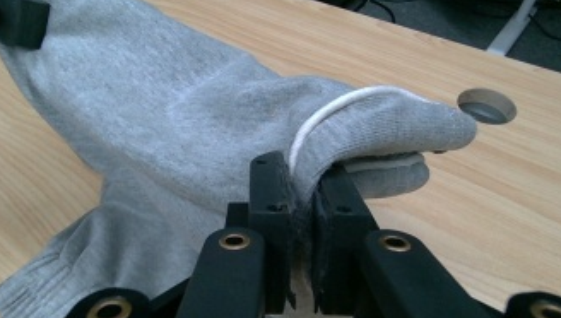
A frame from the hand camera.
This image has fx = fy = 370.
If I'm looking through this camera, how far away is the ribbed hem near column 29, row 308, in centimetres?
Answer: Looks like 20.9 centimetres.
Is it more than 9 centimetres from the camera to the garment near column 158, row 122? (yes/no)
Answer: yes
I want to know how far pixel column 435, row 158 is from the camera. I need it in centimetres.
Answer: About 30.9 centimetres from the camera.
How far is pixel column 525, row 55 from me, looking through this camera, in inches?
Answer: About 56.8 inches from the camera.
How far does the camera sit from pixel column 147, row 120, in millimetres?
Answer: 153 millimetres, roughly.
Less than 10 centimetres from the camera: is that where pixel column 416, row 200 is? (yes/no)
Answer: no
